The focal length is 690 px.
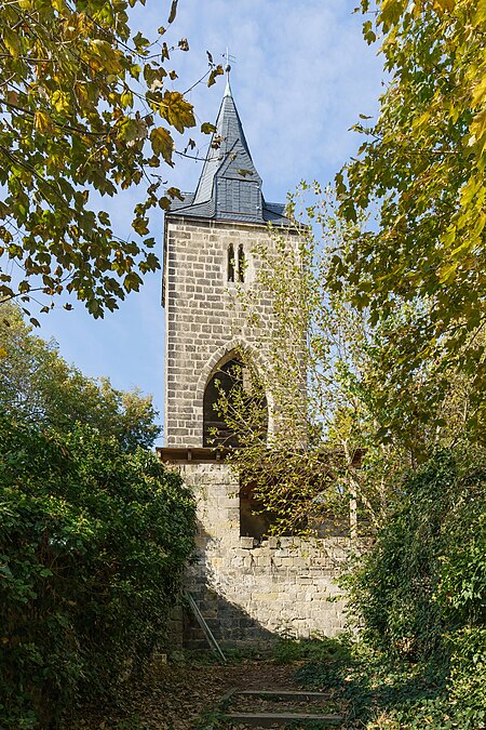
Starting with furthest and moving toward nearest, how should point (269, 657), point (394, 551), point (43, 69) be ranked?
point (269, 657), point (394, 551), point (43, 69)

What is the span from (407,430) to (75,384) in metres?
19.7

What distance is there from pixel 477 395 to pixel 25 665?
4545mm

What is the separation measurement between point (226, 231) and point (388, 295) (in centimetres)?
1253

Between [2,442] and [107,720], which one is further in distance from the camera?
[107,720]

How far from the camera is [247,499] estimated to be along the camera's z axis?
54.6 feet

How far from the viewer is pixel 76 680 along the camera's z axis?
4621mm

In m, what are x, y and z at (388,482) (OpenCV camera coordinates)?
(2.32, 1.88, 11.09)

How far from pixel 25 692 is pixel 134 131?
3109 mm

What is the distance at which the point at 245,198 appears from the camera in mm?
19141

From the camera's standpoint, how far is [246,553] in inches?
495

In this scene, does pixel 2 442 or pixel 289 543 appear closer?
pixel 2 442

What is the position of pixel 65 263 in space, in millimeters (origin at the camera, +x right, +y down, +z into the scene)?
(-1289, -737, 5035)

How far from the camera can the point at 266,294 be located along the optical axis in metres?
18.1

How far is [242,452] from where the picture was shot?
12.8 meters

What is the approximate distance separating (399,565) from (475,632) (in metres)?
2.49

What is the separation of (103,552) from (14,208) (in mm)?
2893

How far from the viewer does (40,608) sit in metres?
4.41

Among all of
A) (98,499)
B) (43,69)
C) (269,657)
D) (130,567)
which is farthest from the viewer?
(269,657)

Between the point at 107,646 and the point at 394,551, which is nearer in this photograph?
the point at 107,646

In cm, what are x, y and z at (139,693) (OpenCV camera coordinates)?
(-106, 338, 713)

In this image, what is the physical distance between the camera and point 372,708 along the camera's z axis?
6.43 metres

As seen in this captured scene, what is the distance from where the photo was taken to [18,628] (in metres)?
4.05
